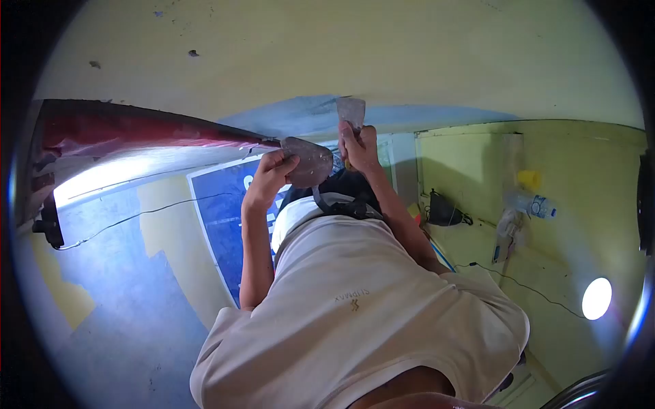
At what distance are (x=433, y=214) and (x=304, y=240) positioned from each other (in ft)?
5.203

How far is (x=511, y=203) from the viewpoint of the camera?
0.764 m

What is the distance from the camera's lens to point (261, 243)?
37.3 centimetres

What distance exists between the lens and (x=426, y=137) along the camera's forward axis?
1747mm

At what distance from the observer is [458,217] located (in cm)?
134.5

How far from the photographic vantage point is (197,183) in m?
1.929

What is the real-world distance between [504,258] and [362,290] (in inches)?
45.55

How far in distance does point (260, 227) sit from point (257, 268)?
8.3cm

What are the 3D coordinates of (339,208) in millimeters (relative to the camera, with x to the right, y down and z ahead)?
(9, 10, 426)

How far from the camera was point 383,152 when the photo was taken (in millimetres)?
1915

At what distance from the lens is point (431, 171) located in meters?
1.757

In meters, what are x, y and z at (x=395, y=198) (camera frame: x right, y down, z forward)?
(0.125, -0.009, 0.421)

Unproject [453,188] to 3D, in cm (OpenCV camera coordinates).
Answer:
(90.6, -10.8, 141.3)

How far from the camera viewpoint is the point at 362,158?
1.256 ft

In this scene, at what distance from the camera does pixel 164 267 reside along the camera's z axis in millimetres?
1290
